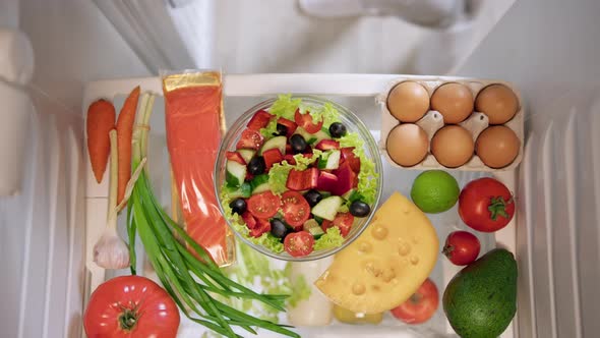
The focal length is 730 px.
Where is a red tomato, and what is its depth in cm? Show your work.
Pixel: (486, 205)
Endpoints: (461, 194), (513, 215)
Apparent size = √((513 − 461)² + (215 − 194)²) = 56 px
True size ≈ 6.3 cm
Distance from the camera = focal length × true size ÷ apparent size = 730 × 6.3 ÷ 56 = 82.1 cm
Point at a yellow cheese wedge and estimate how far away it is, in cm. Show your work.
Pixel: (383, 260)
Endpoints: (339, 304), (426, 216)
Apparent size = √((426 − 339)² + (304 − 216)²) = 124 px
True size ≈ 14.3 cm
Distance from the camera = focal length × true size ÷ apparent size = 730 × 14.3 ÷ 124 = 84.2 cm
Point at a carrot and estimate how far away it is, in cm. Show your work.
Pixel: (126, 141)
Endpoints: (118, 204), (134, 88)
Apparent size = √((134 − 118)² + (204 − 88)²) = 117 px
True size ≈ 13.6 cm
Distance from the camera = focal length × true size ÷ apparent size = 730 × 13.6 ÷ 117 = 84.9 cm
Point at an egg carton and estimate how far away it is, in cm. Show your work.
Pixel: (438, 123)
Endpoints: (381, 114), (524, 129)
Apparent size = √((524 − 381)² + (129 − 114)²) = 144 px
True size ≈ 15.9 cm
Distance from the camera = focal length × true size ÷ apparent size = 730 × 15.9 ÷ 144 = 80.6 cm
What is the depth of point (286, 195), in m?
0.792
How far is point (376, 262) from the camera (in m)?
0.840
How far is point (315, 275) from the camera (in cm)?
85.4
